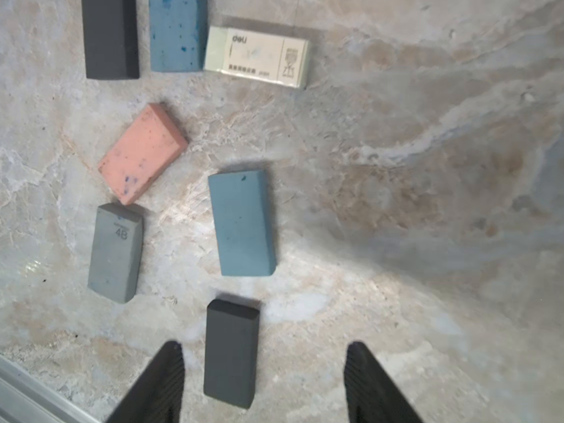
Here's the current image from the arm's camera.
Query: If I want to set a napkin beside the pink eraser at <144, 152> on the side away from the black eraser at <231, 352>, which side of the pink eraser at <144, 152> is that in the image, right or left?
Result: Left.
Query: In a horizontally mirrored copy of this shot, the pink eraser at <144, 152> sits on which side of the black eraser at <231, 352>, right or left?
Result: Right.
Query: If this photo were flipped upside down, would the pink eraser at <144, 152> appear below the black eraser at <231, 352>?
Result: Yes.
